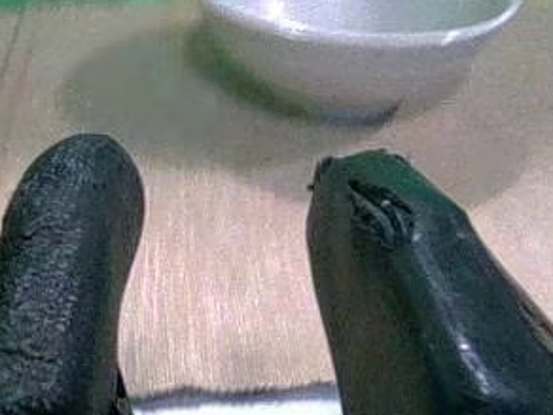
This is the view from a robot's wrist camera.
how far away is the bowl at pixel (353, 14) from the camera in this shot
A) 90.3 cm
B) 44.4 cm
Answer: B) 44.4 cm
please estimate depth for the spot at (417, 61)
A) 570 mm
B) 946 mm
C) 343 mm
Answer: C) 343 mm
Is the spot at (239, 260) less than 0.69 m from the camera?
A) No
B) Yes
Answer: B) Yes
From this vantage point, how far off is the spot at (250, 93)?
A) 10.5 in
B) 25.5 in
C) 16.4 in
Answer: C) 16.4 in
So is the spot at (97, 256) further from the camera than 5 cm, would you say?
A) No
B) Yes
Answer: B) Yes
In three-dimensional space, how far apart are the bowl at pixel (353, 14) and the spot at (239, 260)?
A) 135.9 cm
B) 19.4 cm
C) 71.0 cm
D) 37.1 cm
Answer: B) 19.4 cm
